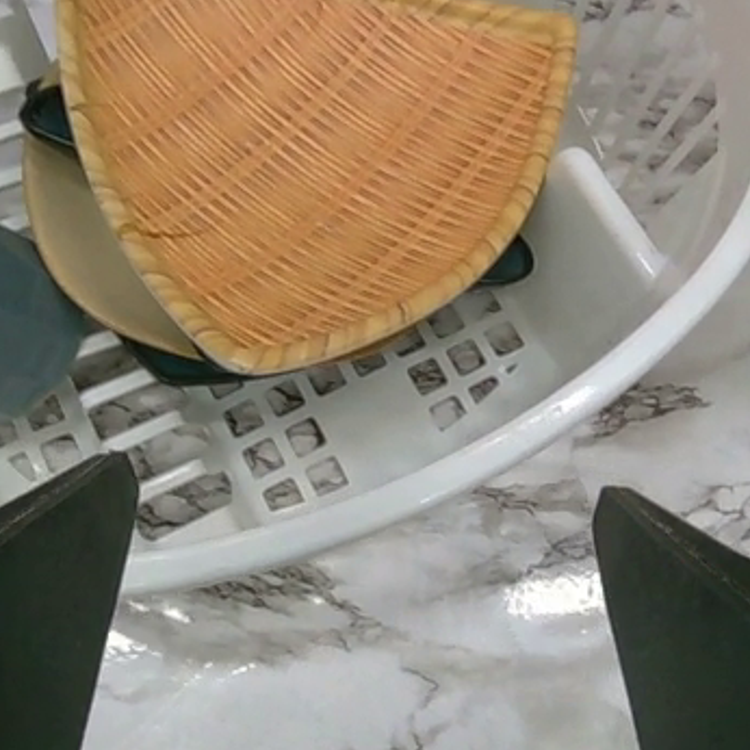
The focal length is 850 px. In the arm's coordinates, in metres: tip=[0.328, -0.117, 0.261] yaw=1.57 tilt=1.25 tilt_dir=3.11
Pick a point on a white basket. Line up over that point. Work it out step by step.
White basket: pixel (263, 475)
Going straight down, the gripper lands at: (332, 643)
Offset right in the image ≈ -0.033 m
Offset up in the image ≈ 0.075 m
Image right, in the arm's axes = (cos(yaw), sin(yaw)) = (cos(1.57), sin(1.57)) = (0.001, 1.000)
Image up, in the arm's axes = (-sin(yaw), cos(yaw)) = (-1.000, 0.001)
Move = offset right · image right + offset up · image up = -0.033 · (0.001, 1.000) + 0.075 · (-1.000, 0.001) = (-0.075, -0.033) m
New position = tip + move = (0.328, -0.117) + (-0.075, -0.033) = (0.253, -0.150) m
Length of the move = √((-0.075)² + (-0.033)²) = 0.082 m
Lined up before moving (within 0.02 m)? 0.082 ≥ 0.02, so no
